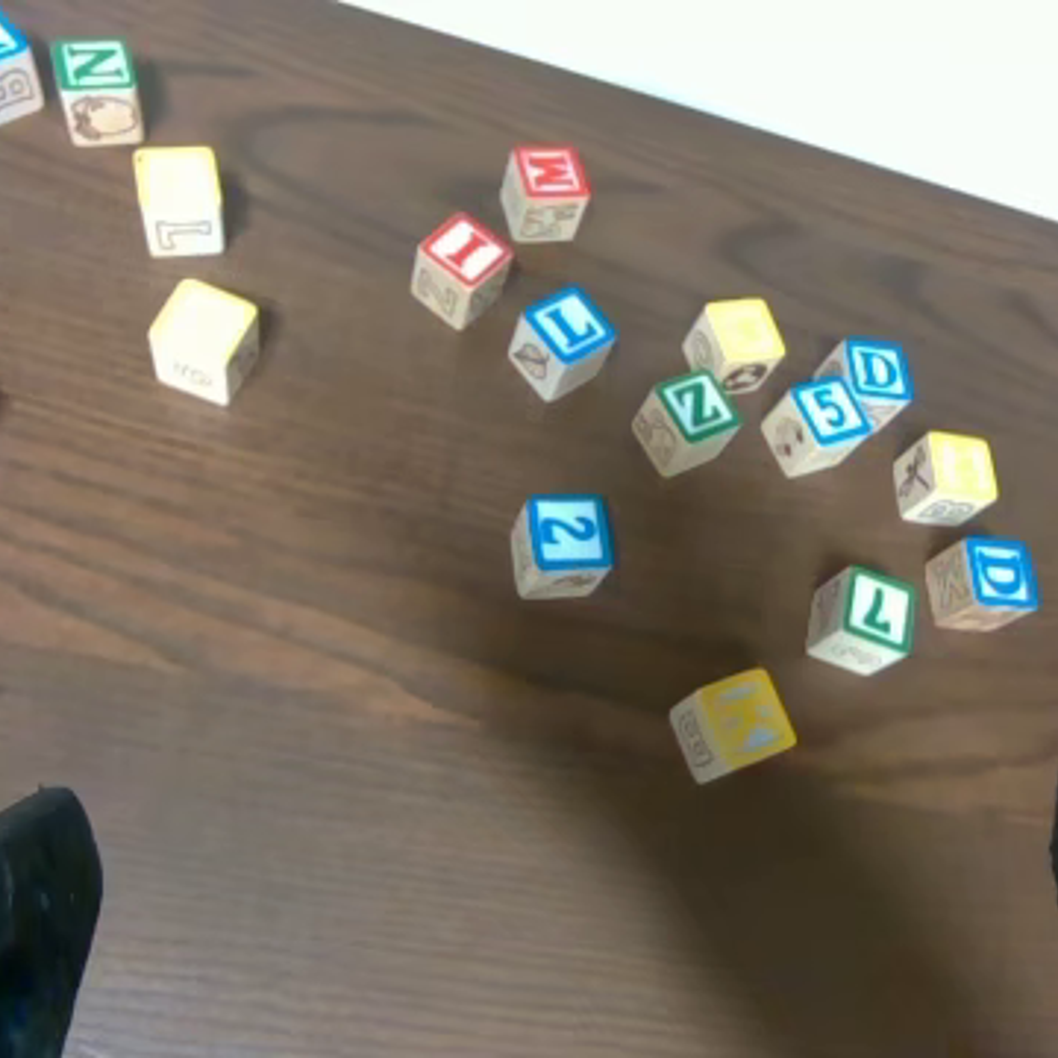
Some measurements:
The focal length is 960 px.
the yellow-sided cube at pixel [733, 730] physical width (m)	0.040
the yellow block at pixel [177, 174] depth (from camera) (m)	0.376
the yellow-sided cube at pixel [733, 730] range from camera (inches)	13.4
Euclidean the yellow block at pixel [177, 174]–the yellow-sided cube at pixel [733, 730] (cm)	30.3
